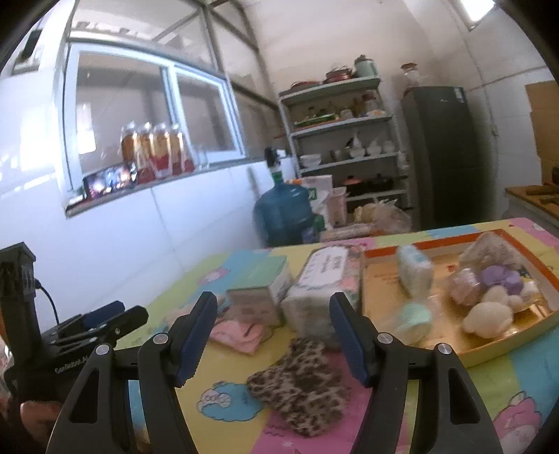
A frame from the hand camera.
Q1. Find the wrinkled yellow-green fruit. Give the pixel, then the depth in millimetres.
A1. This photo doesn't show any wrinkled yellow-green fruit.

